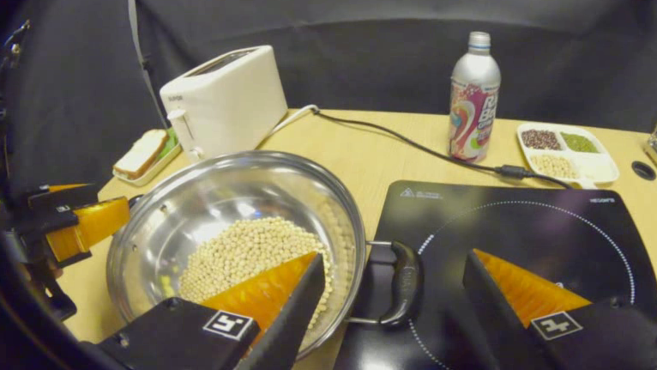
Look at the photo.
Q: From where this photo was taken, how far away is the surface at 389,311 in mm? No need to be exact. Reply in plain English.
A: The surface at 389,311 appears at a camera distance of 171mm.
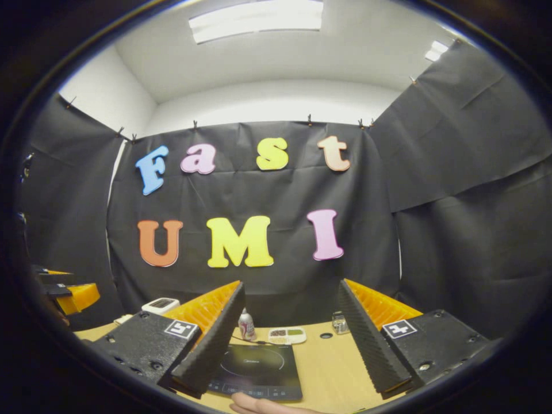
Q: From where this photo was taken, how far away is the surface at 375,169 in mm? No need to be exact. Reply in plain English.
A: The surface at 375,169 appears at a camera distance of 1071mm.
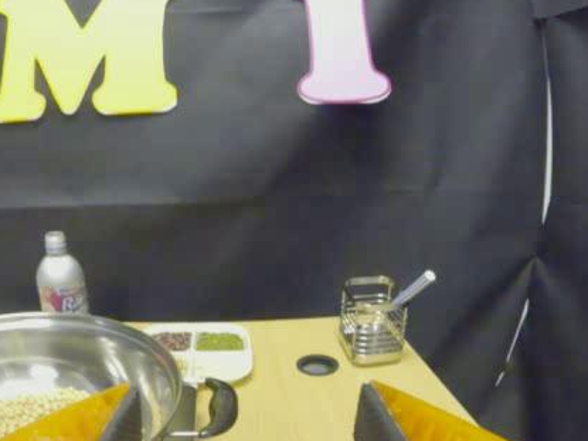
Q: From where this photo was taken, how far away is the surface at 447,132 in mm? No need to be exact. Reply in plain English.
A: The surface at 447,132 appears at a camera distance of 822mm.
